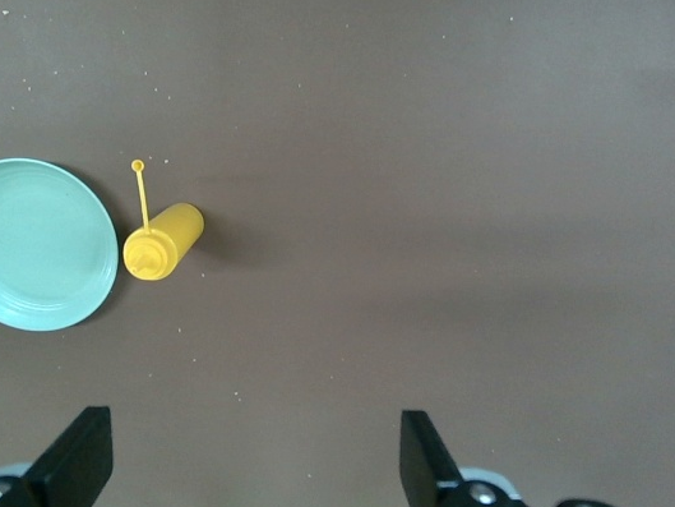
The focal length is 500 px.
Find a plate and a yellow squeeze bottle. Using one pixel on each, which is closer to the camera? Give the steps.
Plate: pixel (29, 252), depth ≈ 56.8 cm
Yellow squeeze bottle: pixel (155, 248), depth ≈ 42.0 cm
Depths: 42.0 < 56.8
Answer: yellow squeeze bottle
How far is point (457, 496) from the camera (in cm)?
10.4
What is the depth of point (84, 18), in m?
0.515
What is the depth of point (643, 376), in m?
0.611
